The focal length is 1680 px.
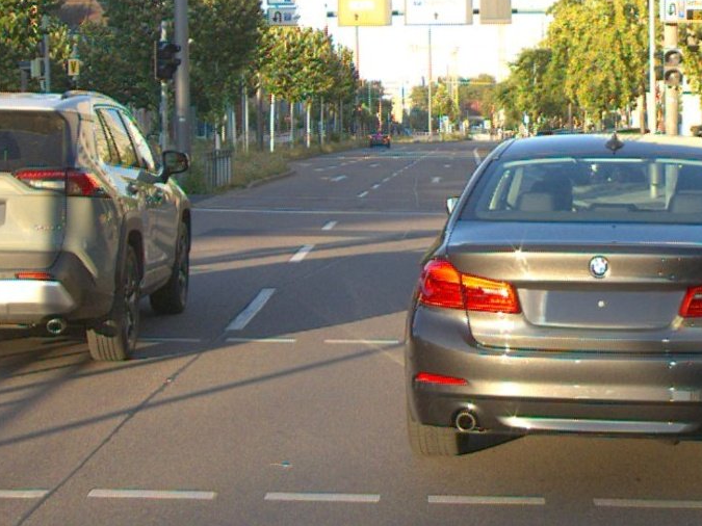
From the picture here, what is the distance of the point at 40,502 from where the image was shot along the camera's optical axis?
7.07 metres

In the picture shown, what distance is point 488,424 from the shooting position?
6.83 m

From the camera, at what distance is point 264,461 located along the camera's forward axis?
7.80 metres

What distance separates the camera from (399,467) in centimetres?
686

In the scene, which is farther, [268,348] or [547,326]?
[268,348]

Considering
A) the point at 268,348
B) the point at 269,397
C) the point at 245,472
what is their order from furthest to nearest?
the point at 268,348
the point at 269,397
the point at 245,472

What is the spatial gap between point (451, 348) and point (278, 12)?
6208cm

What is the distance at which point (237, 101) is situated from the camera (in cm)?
6536

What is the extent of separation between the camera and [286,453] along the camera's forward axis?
7.93 meters

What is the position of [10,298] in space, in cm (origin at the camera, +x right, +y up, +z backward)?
(-196, -19, -987)

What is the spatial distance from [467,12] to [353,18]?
4.70 meters

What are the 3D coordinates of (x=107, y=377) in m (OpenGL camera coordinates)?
(-1.46, -0.65, -10.30)

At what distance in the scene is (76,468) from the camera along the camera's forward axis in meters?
7.58

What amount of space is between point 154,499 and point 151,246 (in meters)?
4.63

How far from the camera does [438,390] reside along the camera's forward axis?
690 centimetres

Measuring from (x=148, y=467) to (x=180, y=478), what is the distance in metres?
0.36

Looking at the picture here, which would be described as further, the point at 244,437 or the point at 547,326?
the point at 244,437

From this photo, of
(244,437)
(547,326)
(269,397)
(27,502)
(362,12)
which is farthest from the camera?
(362,12)

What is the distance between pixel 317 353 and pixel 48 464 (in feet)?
12.1

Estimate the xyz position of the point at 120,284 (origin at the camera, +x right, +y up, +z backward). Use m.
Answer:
(-1.41, -0.12, -10.40)

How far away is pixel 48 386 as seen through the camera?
392 inches

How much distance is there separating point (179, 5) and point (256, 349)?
27.1 meters

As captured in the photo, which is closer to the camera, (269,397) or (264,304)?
(269,397)
